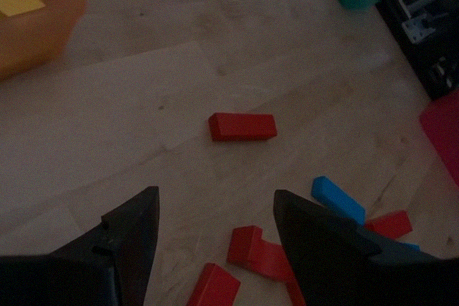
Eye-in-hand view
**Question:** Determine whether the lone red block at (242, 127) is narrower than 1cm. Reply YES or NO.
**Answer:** NO

